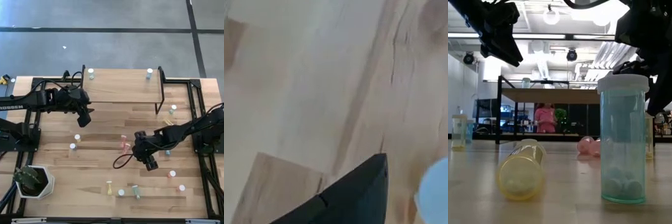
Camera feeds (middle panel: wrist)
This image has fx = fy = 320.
* **sensor-to-point (277, 15) distance (centimeters):** 19
* **Euclidean distance point (245, 38) to point (345, 1) (centimeters):** 6
* **point (345, 1) camera distance (centimeters):** 18
* **point (245, 38)/point (412, 137) closer to camera:** point (412, 137)
* **Distance (point (412, 137), point (277, 15)) (centimeters):** 10
* **estimated depth of point (346, 47) (centimeters):** 18
* **lens-to-point (381, 4) distance (centimeters):** 18
* **depth at point (369, 0) (centimeters):** 18
